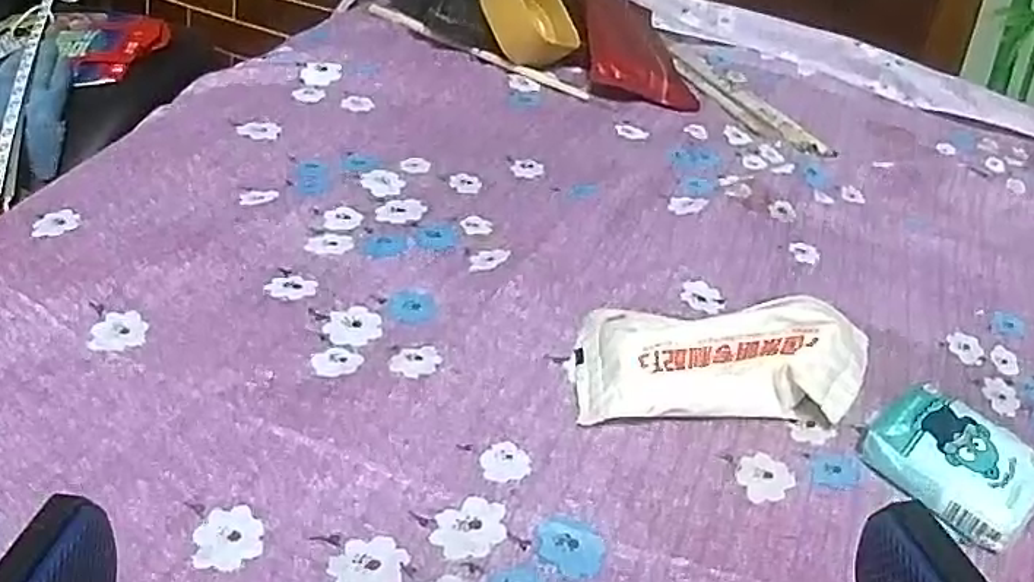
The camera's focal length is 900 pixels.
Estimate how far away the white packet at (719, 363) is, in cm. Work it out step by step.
Actual span ~ 4.0 cm
Opposite edges: (719, 317), (719, 417)
Apparent span = 417 - 317 = 100 px
Distance from the camera = focal length * actual span / apparent span = 900 * 4.0 / 100 = 36.0 cm
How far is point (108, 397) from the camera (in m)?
0.304
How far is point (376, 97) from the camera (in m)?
0.550
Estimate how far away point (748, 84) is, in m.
0.685
